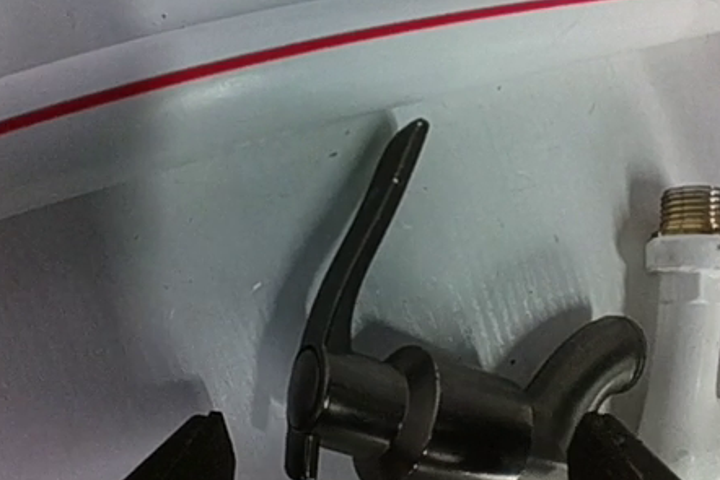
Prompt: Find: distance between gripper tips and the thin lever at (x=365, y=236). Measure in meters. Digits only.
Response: 0.044

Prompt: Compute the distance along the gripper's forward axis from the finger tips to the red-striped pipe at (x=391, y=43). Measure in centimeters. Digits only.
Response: 4.0

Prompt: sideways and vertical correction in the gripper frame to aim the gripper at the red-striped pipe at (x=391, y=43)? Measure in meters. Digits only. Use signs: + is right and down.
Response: -0.004, -0.063

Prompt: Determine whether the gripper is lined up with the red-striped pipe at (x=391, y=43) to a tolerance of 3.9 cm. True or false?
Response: false

